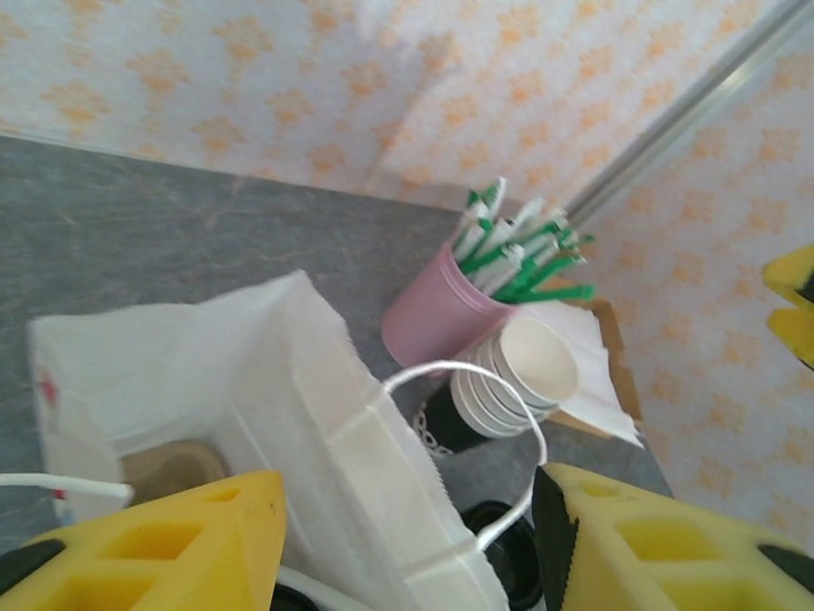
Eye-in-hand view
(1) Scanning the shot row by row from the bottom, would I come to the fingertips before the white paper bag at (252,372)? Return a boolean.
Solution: True.
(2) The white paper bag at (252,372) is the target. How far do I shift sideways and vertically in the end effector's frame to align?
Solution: Left by 9.7 cm / down by 10.1 cm.
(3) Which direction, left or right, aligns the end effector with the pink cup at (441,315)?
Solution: Right.
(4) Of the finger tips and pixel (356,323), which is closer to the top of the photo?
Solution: Pixel (356,323).
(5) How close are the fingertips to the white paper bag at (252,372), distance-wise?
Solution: 23.9 cm.
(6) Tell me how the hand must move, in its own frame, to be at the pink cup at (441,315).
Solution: Right by 3.5 cm / down by 16.3 cm / forward by 39.7 cm.
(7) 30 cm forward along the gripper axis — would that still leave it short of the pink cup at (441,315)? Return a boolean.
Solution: True
